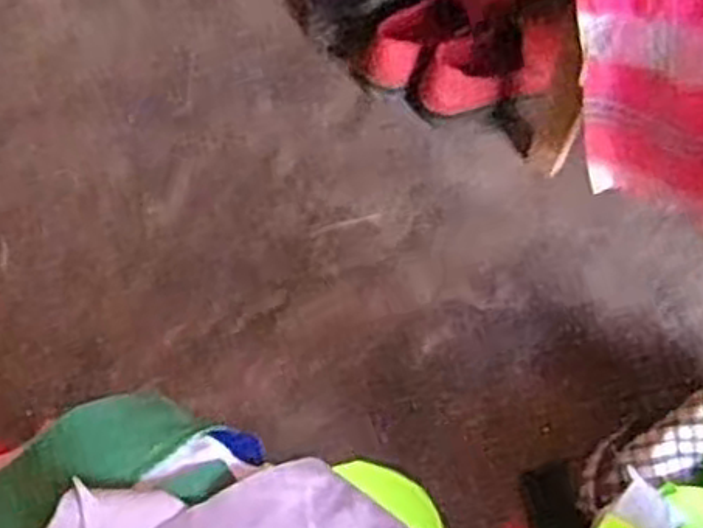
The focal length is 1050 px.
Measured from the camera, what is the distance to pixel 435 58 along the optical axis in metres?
1.178

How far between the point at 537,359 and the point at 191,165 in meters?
0.435

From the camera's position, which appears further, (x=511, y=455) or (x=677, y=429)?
(x=511, y=455)

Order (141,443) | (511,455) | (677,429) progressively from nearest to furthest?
(141,443), (677,429), (511,455)

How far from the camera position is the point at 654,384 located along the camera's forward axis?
3.392 feet

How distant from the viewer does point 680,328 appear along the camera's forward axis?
112.0 centimetres

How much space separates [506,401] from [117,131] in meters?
0.523

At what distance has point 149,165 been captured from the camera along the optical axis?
117.0 centimetres

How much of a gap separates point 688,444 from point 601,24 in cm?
38.5

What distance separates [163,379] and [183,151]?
0.898 ft

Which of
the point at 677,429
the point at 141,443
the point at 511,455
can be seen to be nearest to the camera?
the point at 141,443

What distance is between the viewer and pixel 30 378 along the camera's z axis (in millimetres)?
1040

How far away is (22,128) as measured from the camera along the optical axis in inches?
45.94

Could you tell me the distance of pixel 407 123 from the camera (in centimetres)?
121.1

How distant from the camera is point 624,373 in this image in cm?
104.2

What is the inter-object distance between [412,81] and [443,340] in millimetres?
309

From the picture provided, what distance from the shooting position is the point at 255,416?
106.3 centimetres

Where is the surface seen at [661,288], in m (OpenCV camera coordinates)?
(0.332, 0.026, 1.124)

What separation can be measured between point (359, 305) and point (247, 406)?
0.506 ft

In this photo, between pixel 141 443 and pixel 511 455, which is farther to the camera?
pixel 511 455

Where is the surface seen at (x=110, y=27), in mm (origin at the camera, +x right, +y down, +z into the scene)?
(-282, -277, 1247)

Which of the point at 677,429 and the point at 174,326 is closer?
the point at 677,429

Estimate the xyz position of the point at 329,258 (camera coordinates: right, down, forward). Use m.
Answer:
(-0.023, -0.005, 1.118)
